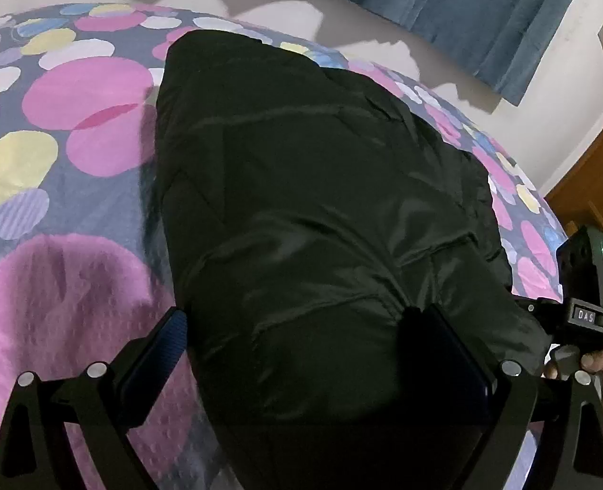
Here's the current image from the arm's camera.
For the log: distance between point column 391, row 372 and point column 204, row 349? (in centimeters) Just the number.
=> 7.0
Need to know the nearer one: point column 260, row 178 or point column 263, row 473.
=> point column 263, row 473
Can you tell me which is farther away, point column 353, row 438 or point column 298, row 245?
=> point column 298, row 245
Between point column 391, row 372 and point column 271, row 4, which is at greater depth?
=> point column 271, row 4
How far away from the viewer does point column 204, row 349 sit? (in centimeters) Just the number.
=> 10.3
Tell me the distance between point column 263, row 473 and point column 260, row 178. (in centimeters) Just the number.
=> 11.8
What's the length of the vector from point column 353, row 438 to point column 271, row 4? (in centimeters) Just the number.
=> 82.0
